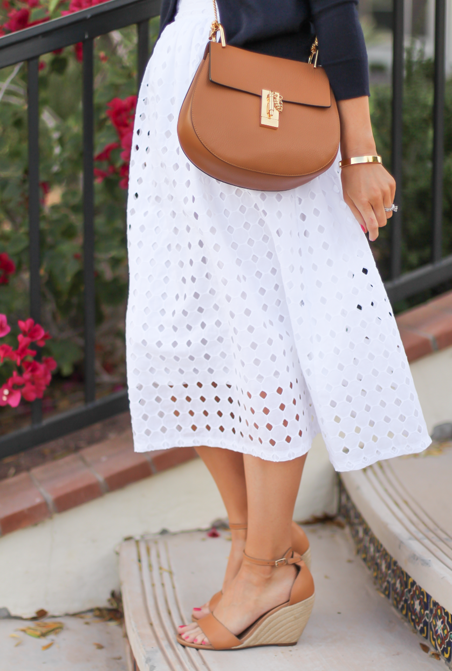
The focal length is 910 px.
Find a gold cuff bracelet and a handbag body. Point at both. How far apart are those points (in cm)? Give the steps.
Gold cuff bracelet: pixel (360, 160), depth ≈ 134.0 cm
Handbag body: pixel (259, 120), depth ≈ 126.6 cm
Difference across the image ≈ 15.6 cm
Depth difference = 134.0 − 126.6 = 7.4 cm
Total distance = √(difference across the image² + depth difference²) = √(15.6² + 7.4²) = 17.3 cm
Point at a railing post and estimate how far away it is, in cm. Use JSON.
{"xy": [35, 211], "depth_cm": 174.6}
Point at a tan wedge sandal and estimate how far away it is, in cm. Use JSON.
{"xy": [267, 623], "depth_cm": 144.0}
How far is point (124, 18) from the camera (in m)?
1.715
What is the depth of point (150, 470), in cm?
178.9
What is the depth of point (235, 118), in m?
1.259
